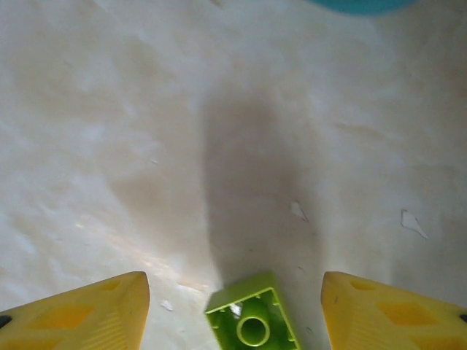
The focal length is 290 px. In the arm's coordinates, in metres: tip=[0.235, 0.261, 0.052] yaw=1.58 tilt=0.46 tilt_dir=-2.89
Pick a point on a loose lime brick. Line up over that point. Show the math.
Loose lime brick: pixel (252, 324)
Going straight down, the gripper lands at: (245, 250)
Offset right in the picture ~ 0.004 m
Offset up in the picture ~ -0.028 m
Picture right, in the arm's axes = (cos(yaw), sin(yaw)) = (cos(1.58), sin(1.58)) = (-0.009, 1.000)
Picture up, in the arm's axes = (-sin(yaw), cos(yaw)) = (-1.000, -0.009)
Move = offset right * picture right + offset up * picture up = 0.004 * (-0.009, 1.000) + (-0.028) * (-1.000, -0.009) = (0.028, 0.004) m
Target = tip + move = (0.235, 0.261) + (0.028, 0.004) = (0.263, 0.265) m
Length of the move = sqrt(0.028**2 + 0.004**2) = 0.028 m
Already lined up (within 0.02 m)? 0.028 >= 0.02, so no
